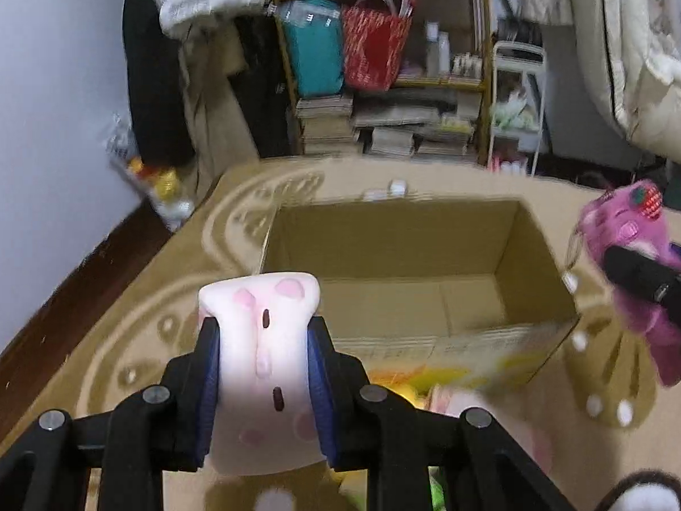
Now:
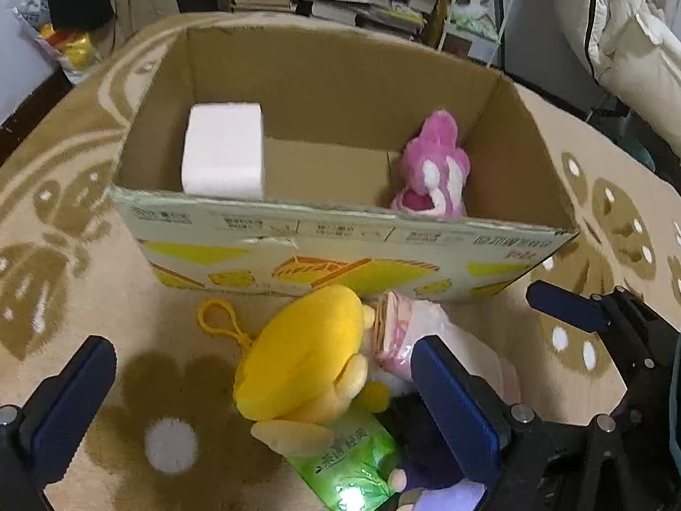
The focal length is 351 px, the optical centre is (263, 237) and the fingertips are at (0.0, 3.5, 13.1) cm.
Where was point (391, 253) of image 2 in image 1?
[436, 363]
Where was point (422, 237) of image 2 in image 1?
[455, 349]
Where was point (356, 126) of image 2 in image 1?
[412, 267]
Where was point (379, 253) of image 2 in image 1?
[428, 364]
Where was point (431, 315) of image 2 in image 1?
[468, 400]
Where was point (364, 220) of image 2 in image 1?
[414, 344]
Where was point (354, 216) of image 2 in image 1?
[406, 343]
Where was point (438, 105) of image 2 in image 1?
[471, 241]
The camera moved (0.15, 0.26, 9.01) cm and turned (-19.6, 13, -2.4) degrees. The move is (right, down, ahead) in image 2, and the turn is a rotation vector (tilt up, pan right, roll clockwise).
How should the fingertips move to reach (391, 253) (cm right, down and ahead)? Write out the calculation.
Match in image 1: (436, 363)
Lens distortion: too large to triangulate
Depth by eye: about 16.3 cm
Right of the camera: about 6.2 cm
Down from the camera: about 0.8 cm
Offset = (right, down, depth) - fingertips = (6.2, 0.8, 16.3) - (0.0, 3.5, 13.1) = (6.2, -2.7, 3.2) cm
Between the fingers? no
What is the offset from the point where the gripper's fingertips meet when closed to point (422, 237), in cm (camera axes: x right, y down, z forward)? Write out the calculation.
Match in image 1: (455, 349)
Lens distortion: too large to triangulate
Depth by eye: about 14.7 cm
Right of the camera: about 7.2 cm
Down from the camera: about 0.0 cm
Offset = (right, down, depth) - fingertips = (7.2, 0.0, 14.7) - (0.0, 3.5, 13.1) = (7.2, -3.5, 1.6) cm
Between the fingers? no
